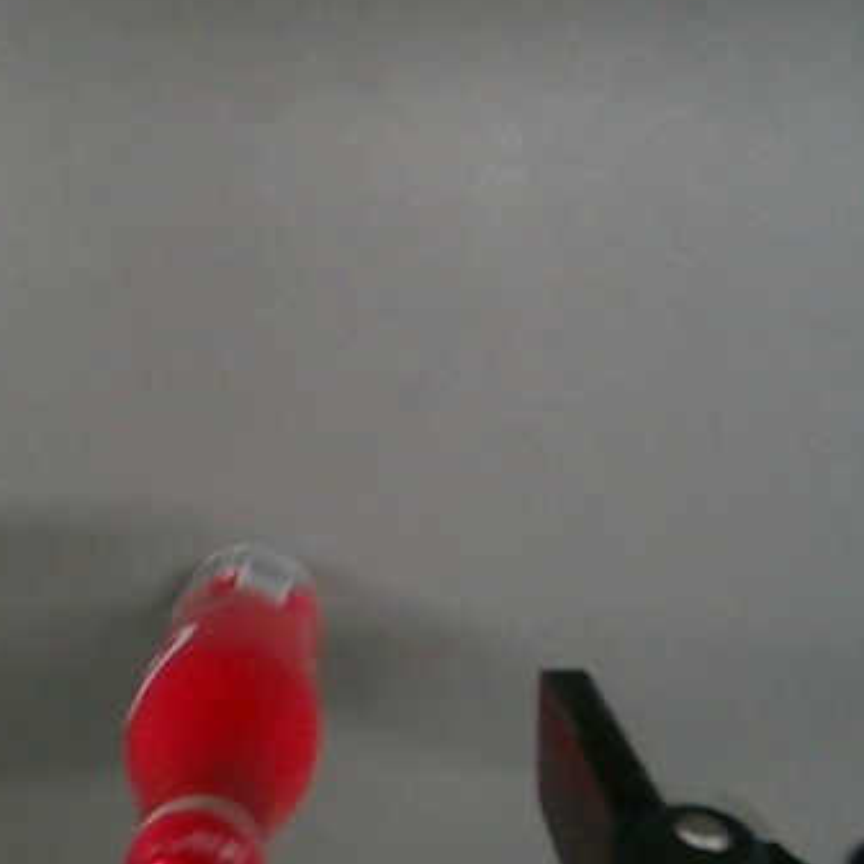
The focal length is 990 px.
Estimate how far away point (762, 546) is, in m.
0.372
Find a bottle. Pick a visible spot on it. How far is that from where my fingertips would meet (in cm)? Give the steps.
Where the fingertips would meet: pixel (245, 691), depth ≈ 15.5 cm
Bottle: pixel (225, 711), depth ≈ 24.2 cm
Ahead = object depth - fingertip depth = 24.2 - 15.5 = 8.7 cm
Right of the fingertips ≈ -1.1 cm
Down from the fingertips ≈ 3.5 cm
Straight-line distance = √(ahead² + right² + down²) = √(8.7² + (-1.1)² + 3.5²) = 9.4 cm
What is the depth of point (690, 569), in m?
0.373
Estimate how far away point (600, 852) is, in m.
0.104
